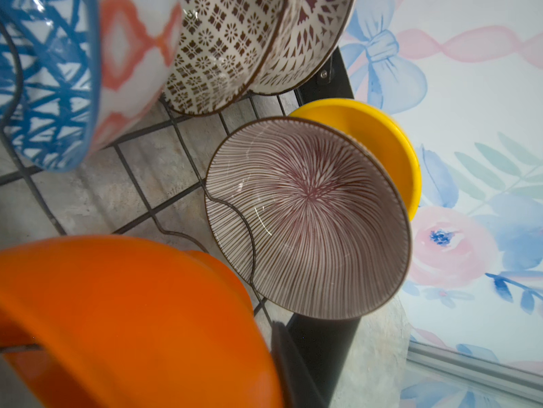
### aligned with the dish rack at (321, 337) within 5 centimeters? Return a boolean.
false

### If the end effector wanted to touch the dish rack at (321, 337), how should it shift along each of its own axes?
right 5.0 centimeters; down 5.5 centimeters; forward 3.6 centimeters

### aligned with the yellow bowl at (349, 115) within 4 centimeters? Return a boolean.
false

